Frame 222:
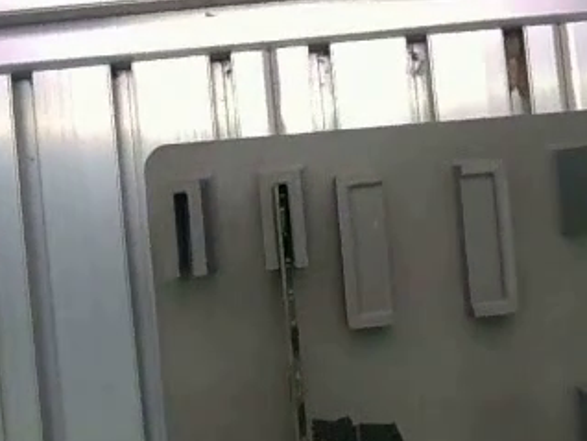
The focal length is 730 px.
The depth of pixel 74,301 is 0.294 m.
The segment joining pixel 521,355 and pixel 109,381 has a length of 0.162 m.
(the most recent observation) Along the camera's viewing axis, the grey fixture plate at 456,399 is 0.289 m out.
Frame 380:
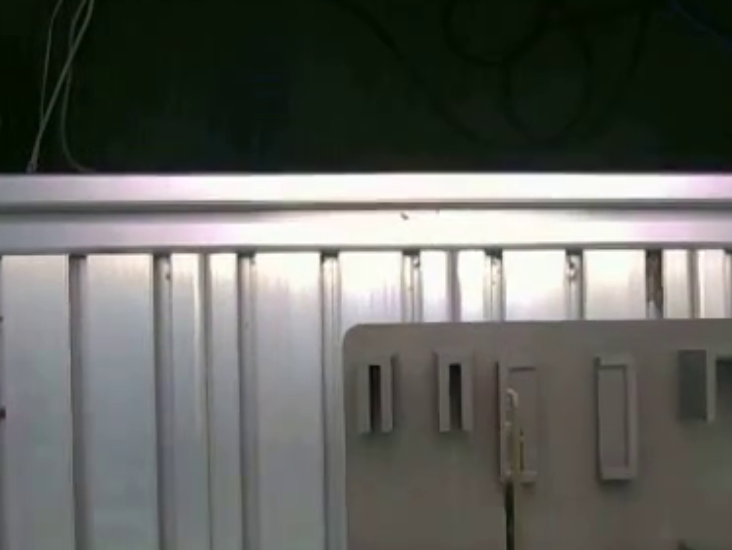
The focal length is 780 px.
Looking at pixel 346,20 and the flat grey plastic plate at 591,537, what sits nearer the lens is the flat grey plastic plate at 591,537.
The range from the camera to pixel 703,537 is 0.350 m.
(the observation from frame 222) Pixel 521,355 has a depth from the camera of 0.289 m.
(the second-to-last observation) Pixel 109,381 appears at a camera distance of 0.294 m.
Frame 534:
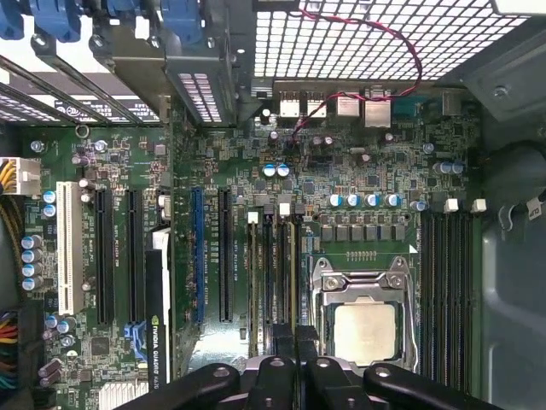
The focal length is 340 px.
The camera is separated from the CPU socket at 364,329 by 0.234 m.
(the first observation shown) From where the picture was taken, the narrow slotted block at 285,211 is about 0.266 m away.
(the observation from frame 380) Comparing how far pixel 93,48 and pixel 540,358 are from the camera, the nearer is pixel 540,358.
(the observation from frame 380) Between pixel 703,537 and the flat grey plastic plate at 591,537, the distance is 0.055 m.
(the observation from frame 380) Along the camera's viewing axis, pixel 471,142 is 1.219 m out.
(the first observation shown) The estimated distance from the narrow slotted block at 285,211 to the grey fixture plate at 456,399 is 0.102 m.
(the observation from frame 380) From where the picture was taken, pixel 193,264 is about 0.390 m away.
